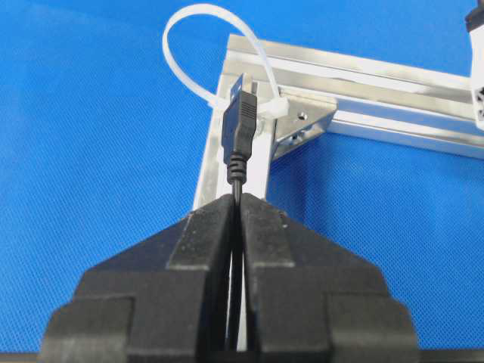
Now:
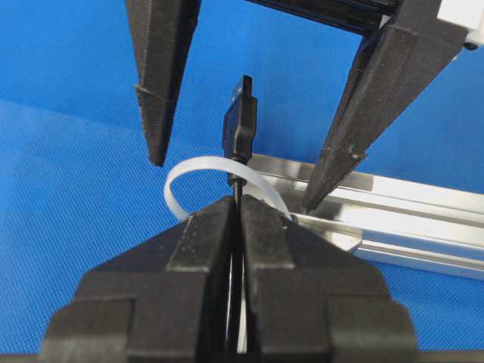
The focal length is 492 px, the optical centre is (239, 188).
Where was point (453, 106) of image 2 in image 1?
[427, 11]
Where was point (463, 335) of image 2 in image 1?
[425, 195]
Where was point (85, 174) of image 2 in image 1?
[89, 61]
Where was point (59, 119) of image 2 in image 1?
[64, 16]
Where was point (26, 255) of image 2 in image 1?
[39, 125]
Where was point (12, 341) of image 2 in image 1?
[29, 192]
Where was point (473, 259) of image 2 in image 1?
[434, 128]
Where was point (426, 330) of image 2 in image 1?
[392, 191]
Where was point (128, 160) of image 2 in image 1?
[128, 51]
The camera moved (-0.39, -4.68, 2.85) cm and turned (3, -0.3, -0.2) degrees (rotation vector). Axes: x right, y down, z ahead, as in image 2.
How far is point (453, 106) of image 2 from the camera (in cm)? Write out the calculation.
Match in image 1: (427, 11)
Lens distortion: small
With the camera's turn undone = (427, 11) rotated by (-3, 0.3, 0.2) degrees = (427, 40)
Shift in y = 40 - 106 = -66 px
Pixels from centre = 40 - 188 = -148 px
Depth = (focal length × move down - pixels from centre × move ahead) / shift = (492 × (-4.68) - (-148) × 2.85) / (-66) = (-2302.56 - (-421.8)) / (-66) = -1880.76 / (-66) = 28.5 cm
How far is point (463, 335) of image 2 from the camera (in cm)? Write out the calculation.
Match in image 1: (425, 195)
Lens distortion: small
With the camera's turn undone = (425, 195) rotated by (-3, 0.3, 0.2) degrees = (428, 222)
Shift in y = 222 - 335 = -113 px
Pixels from centre = 222 - 188 = 34 px
Depth = (focal length × move down - pixels from centre × move ahead) / shift = (492 × (-4.68) - 34 × 2.85) / (-113) = (-2302.56 - 96.9) / (-113) = -2399.46 / (-113) = 21.2 cm
